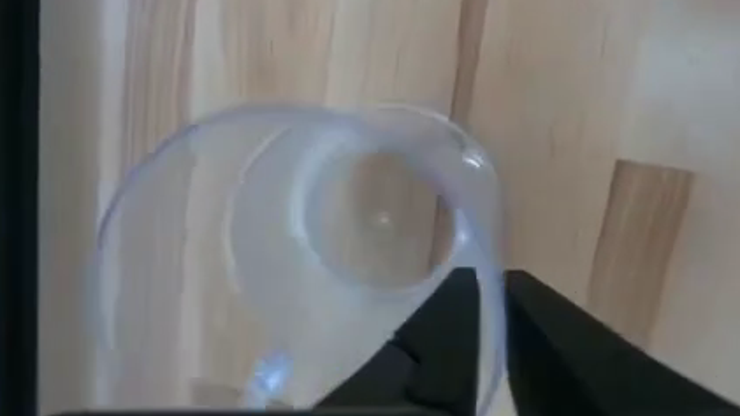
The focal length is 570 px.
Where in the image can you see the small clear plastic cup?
[313, 267]

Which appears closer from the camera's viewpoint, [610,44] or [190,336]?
[610,44]

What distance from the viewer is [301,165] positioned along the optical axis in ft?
0.656

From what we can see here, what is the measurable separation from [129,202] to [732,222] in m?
0.218

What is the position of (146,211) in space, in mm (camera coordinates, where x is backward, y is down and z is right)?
(-234, 1, -86)

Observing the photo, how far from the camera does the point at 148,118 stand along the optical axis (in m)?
0.224

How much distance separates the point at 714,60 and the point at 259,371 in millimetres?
193

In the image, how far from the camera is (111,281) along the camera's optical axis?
242 mm

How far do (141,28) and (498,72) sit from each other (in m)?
0.130

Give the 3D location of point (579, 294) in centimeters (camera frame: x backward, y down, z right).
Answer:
(-18.7, 2.9, 7.1)

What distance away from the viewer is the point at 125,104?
0.223 metres

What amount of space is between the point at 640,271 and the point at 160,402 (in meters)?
0.201

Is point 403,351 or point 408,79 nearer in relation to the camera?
point 403,351

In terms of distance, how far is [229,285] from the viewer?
0.752 ft

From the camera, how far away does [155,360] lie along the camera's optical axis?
0.249m

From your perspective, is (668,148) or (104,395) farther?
(104,395)

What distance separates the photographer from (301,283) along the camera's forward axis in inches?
8.32

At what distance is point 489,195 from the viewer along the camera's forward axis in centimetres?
18.5
